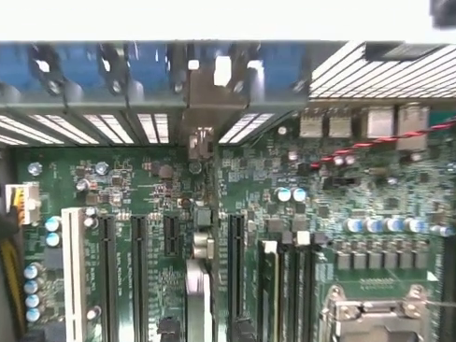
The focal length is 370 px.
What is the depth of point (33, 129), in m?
0.16
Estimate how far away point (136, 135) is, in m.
0.19
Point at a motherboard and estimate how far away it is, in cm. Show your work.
Pixel: (323, 252)
Edge pixels: (26, 299), (442, 251)
Apparent span = √((442 - 26)² + (299 - 251)²) = 419 px
Actual span ≈ 27.2 cm
Distance = focal length · actual span / apparent span = 370 · 27.2 / 419 = 24.0 cm
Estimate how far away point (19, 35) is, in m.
0.08
